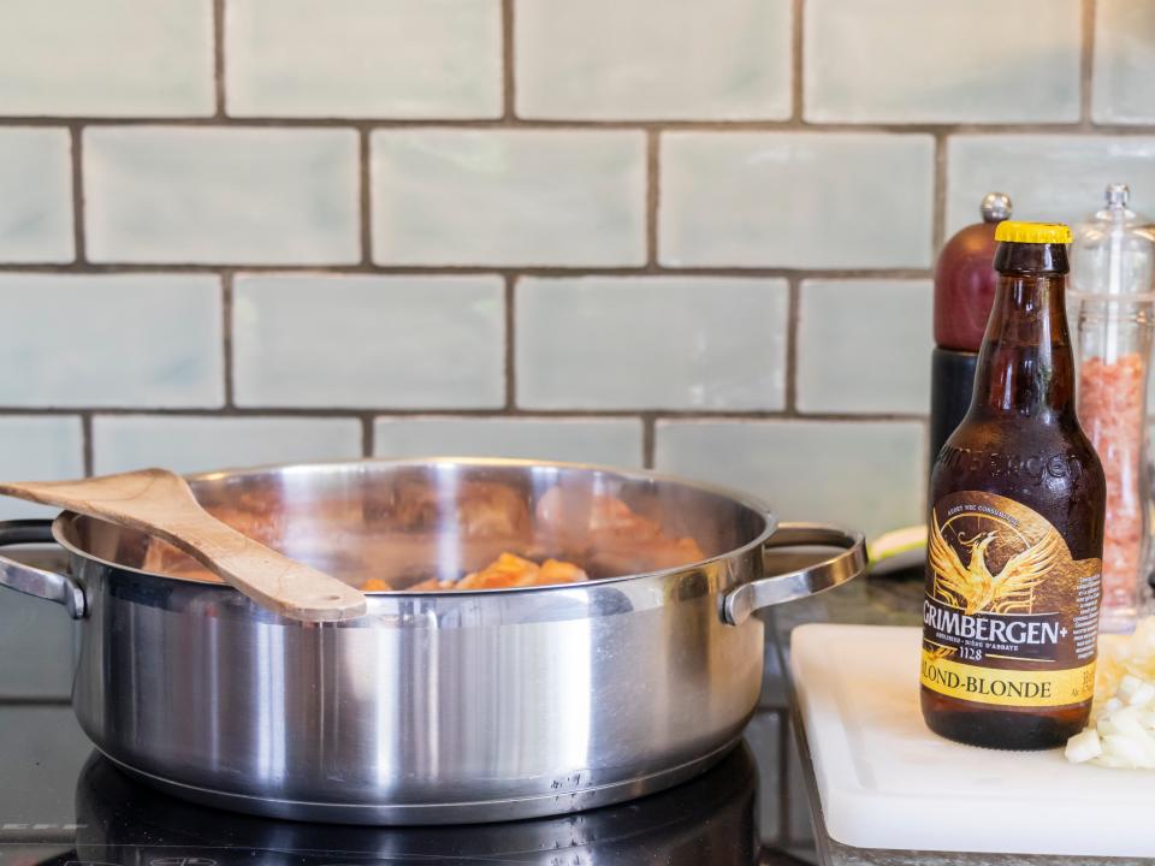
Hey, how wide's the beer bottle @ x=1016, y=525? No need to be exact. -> ~68mm
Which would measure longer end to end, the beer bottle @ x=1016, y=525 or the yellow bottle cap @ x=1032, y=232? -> the beer bottle
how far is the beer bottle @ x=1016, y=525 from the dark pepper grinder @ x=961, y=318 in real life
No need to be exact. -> ~224mm
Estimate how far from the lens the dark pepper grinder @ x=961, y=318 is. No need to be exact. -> ~1075mm
